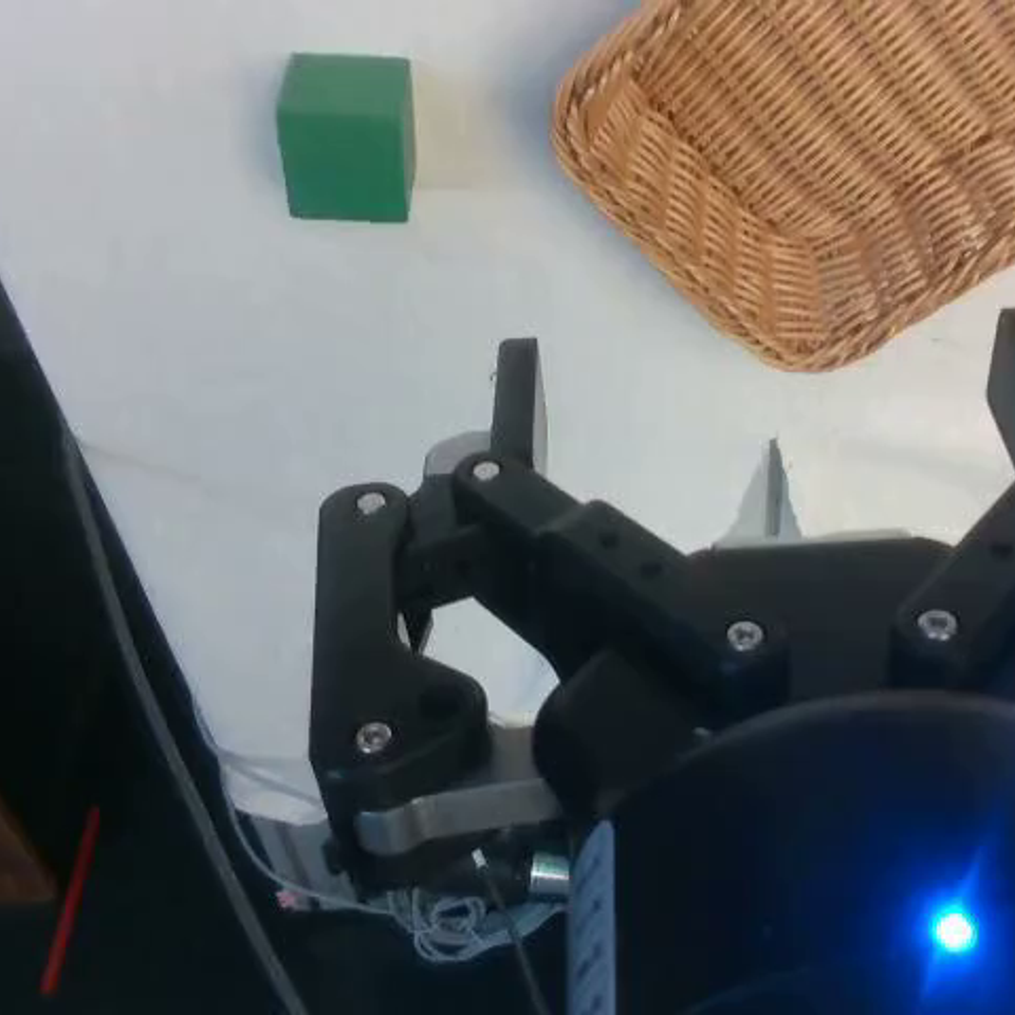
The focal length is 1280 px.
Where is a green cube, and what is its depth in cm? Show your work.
Pixel: (345, 106)
Opposite edges: (345, 56), (345, 218)
Span in the image = 218 - 56 = 162 px
Real span ≈ 6.7 cm
Distance from the camera = focal length × real span / span in the image = 1280 × 6.7 / 162 = 52.9 cm
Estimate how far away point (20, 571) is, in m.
1.30
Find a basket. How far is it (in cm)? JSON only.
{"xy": [825, 163], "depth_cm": 56.8}
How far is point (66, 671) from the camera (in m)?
1.21
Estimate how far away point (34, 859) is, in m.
1.07
